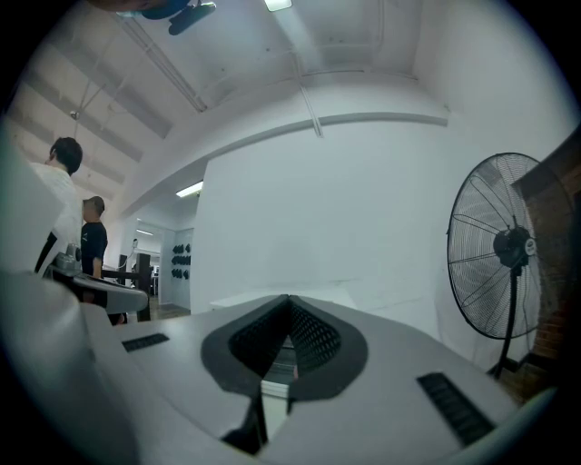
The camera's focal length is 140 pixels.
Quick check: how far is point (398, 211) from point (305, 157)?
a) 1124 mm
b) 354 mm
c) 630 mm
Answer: c
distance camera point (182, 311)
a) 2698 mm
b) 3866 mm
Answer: a
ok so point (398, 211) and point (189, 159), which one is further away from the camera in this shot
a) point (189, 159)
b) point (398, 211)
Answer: a
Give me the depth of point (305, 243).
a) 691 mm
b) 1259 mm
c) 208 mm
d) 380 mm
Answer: a
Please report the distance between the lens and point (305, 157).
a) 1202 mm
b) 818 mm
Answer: b
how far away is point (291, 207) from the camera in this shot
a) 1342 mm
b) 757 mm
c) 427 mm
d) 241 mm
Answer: b
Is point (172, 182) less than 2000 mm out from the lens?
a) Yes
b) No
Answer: a
